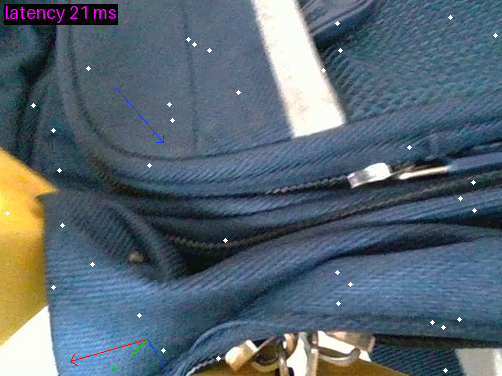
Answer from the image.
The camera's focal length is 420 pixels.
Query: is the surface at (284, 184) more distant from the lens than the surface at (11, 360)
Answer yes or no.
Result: no
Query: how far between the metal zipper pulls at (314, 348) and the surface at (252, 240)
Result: Roughly 22 millimetres in a straight line.
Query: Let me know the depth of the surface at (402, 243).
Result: Roughly 63 millimetres.
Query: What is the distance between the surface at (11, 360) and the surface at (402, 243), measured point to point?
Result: Looks like 288 millimetres.
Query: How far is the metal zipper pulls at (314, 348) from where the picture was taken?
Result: Around 71 millimetres.
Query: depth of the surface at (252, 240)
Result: Looks like 80 millimetres.
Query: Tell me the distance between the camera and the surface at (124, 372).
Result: About 75 millimetres.
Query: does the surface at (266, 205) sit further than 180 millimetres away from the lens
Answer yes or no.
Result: no
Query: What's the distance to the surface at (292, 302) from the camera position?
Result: 63 millimetres from the camera.
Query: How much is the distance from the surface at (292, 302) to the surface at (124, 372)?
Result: Just about 35 millimetres.
